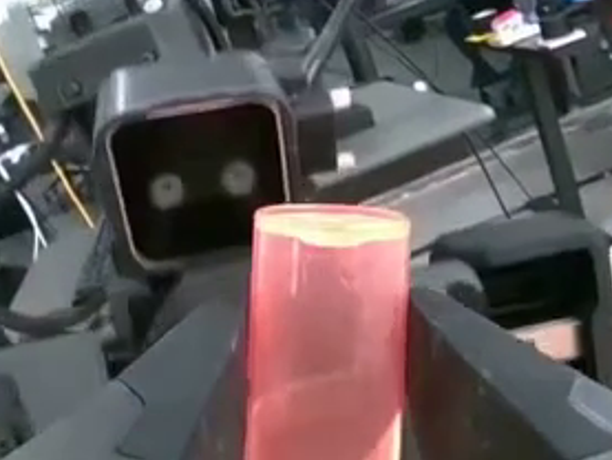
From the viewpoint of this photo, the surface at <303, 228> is 9.8 cm away.
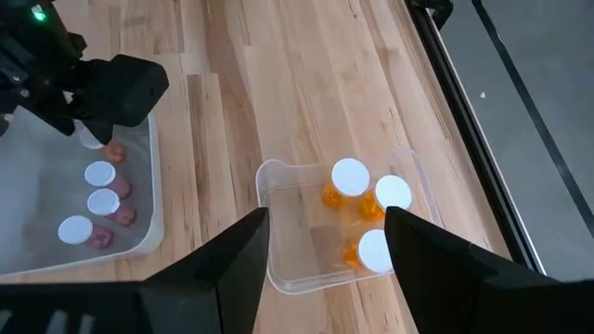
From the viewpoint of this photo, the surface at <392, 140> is 45.5 cm away.
